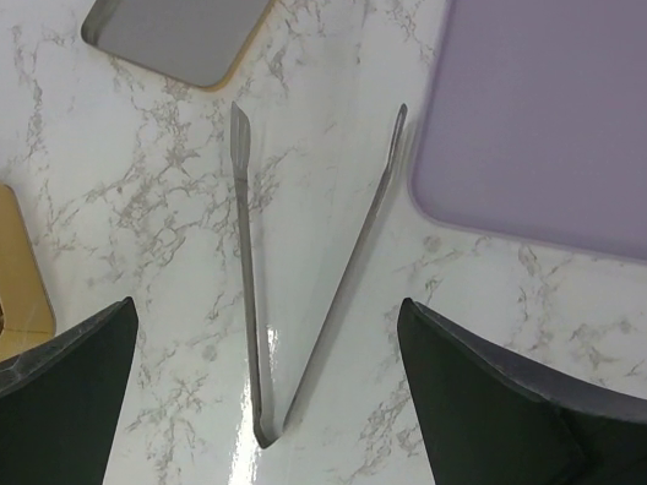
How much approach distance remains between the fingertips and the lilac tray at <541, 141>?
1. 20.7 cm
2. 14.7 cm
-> 1
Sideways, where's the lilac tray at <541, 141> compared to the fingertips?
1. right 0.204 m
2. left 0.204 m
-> 1
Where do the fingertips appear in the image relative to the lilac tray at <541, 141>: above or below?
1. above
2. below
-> 2
